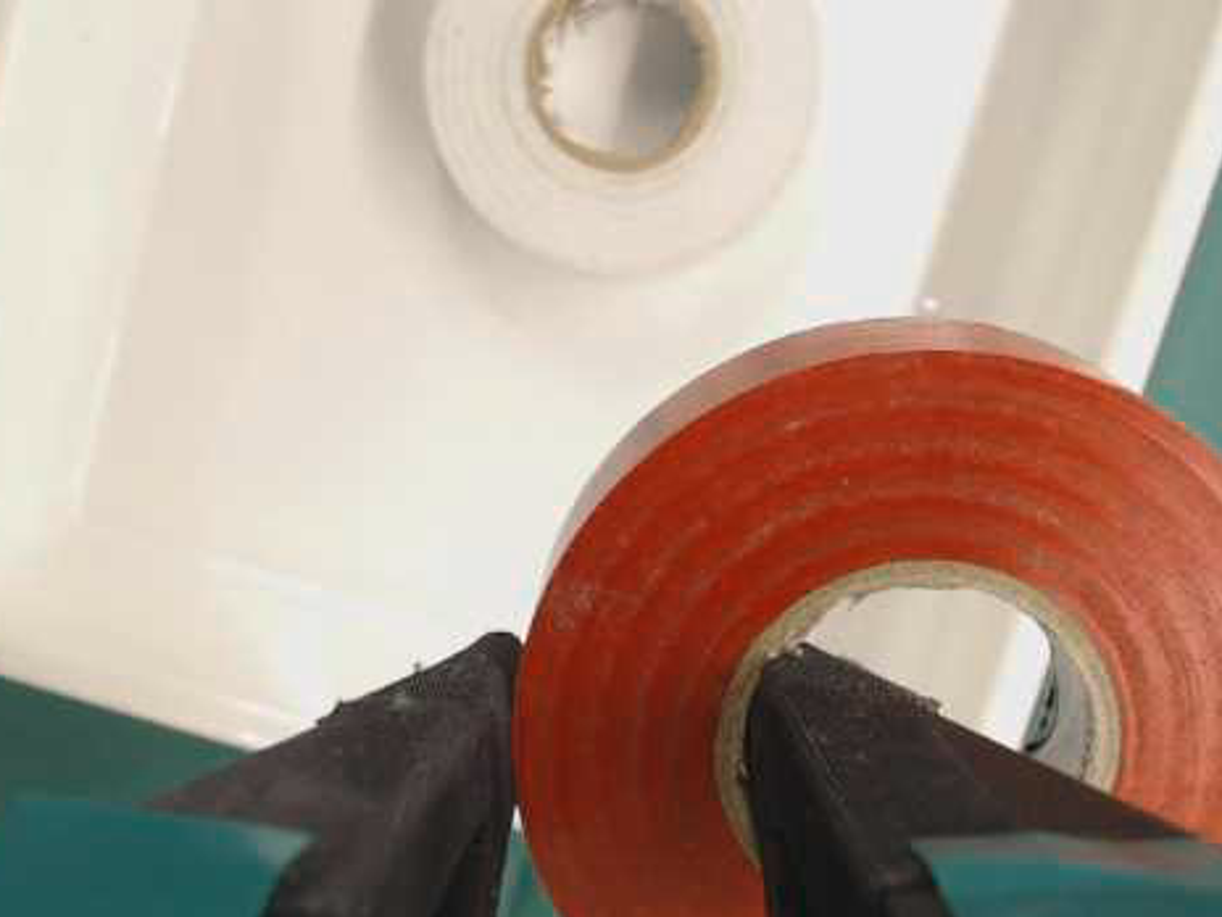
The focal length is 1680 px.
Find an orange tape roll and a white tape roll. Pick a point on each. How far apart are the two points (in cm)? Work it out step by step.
Orange tape roll: at (880, 454), depth ~ 14.1 cm
White tape roll: at (633, 204), depth ~ 32.2 cm
Offset across the image ~ 6.9 cm
Depth offset = 32.2 - 14.1 = 18.1 cm
Straight-line distance = sqrt(offset across the image**2 + depth offset**2) = sqrt(6.9**2 + 18.1**2) = 19.4 cm
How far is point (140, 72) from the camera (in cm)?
33.5
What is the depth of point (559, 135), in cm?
32.1
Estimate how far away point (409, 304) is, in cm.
34.8
